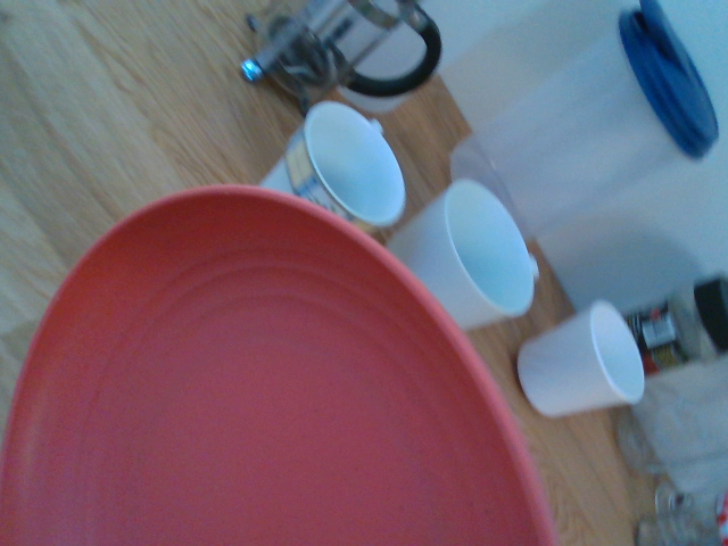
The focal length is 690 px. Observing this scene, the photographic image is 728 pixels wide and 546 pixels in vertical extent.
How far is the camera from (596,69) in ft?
1.888

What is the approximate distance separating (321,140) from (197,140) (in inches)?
3.28

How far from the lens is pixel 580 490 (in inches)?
24.57

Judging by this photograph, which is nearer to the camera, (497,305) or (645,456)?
(497,305)

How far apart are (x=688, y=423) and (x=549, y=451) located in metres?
0.171

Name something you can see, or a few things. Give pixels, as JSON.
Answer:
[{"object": "plate", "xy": [250, 386]}]

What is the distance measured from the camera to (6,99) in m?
0.355

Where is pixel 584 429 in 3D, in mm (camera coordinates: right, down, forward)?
(211, 158, 670)

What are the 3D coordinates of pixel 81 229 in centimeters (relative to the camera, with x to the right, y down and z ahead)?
(-14.5, -1.9, 35.5)

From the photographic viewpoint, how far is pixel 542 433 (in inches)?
24.19

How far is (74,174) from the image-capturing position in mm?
365

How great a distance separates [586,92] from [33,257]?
45.3 centimetres

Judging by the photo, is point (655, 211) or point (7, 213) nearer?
point (7, 213)

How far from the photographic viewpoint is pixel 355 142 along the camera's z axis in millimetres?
441

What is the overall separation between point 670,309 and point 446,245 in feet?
0.940

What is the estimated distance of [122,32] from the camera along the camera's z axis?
430 mm

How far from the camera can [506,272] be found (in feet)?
1.797

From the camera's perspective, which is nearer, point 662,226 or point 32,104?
point 32,104
